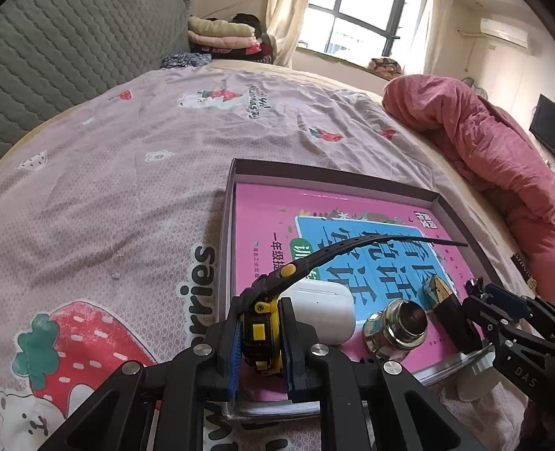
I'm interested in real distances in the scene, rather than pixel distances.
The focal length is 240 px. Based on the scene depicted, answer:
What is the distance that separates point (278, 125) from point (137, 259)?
341 mm

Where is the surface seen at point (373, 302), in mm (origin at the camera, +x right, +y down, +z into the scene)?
(77, 60, 170)

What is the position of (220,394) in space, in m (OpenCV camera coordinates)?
(-0.017, 0.053, 0.059)

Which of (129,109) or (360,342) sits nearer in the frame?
(360,342)

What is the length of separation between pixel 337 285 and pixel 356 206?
0.458 ft

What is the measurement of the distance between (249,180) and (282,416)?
220 mm

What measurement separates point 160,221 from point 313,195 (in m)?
0.163

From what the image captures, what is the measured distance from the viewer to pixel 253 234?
0.201 m

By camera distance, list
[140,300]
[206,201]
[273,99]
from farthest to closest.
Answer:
[273,99] → [206,201] → [140,300]

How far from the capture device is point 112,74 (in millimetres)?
547

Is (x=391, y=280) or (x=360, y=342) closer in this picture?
(x=360, y=342)

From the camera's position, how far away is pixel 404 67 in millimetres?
2288

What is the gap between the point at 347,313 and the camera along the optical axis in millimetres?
137

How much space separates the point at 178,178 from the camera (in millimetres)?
236

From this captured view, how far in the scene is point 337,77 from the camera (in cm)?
241.2

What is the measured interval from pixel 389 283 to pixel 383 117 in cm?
59.2

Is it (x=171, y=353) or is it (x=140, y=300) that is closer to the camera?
(x=171, y=353)

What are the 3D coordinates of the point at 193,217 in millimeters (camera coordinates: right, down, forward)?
(-74, -7, 201)

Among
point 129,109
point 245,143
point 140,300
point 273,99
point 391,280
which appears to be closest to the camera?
point 140,300

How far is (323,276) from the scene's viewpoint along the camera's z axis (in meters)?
0.182

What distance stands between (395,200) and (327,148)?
0.155m

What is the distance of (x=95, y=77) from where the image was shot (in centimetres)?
46.3

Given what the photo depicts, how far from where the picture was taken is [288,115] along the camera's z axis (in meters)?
0.464
